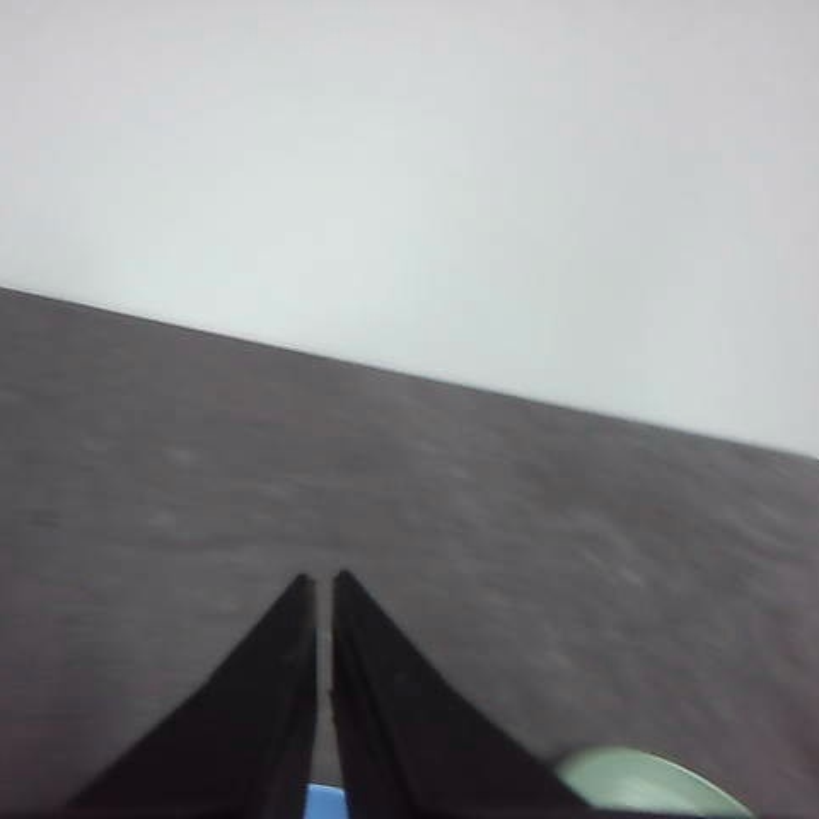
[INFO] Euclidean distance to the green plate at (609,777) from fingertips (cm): 44.7
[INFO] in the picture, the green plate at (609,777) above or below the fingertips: below
